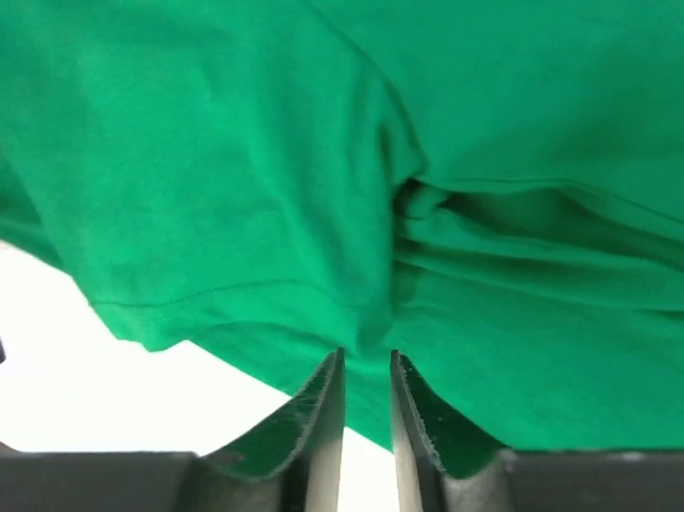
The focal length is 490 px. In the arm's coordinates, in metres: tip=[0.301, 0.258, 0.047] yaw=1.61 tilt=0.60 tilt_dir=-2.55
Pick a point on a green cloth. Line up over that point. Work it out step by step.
Green cloth: at (513, 192)
Where the gripper would land: (394, 327)
Error right in the image ≈ 0.037 m
Error up in the image ≈ 0.051 m
Image right, in the arm's axes = (cos(yaw), sin(yaw)) = (cos(1.61), sin(1.61)) = (-0.039, 0.999)
Image up, in the arm's axes = (-sin(yaw), cos(yaw)) = (-0.999, -0.039)
Move = error right × image right + error up × image up = 0.037 × (-0.039, 0.999) + 0.051 × (-0.999, -0.039) = (-0.052, 0.035) m
Goal = tip + move = (0.301, 0.258) + (-0.052, 0.035) = (0.249, 0.293) m
Distance to move = √((-0.052)² + 0.035²) = 0.063 m
Lined up to begin with (within 0.02 m)? 0.063 ≥ 0.02, so no
